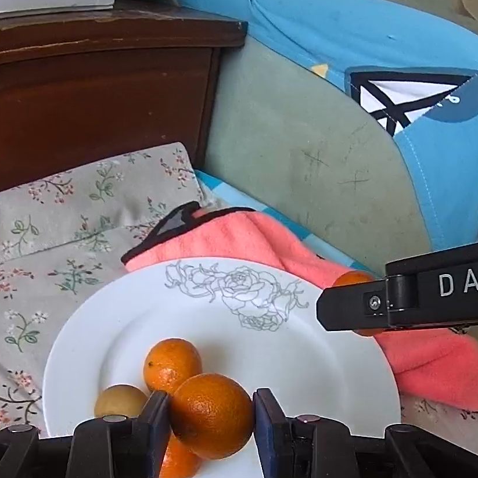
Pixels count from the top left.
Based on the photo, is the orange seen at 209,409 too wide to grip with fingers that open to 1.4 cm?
Yes
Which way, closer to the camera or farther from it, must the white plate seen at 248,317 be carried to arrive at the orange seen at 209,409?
Closer
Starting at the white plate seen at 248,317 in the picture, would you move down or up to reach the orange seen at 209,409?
Down
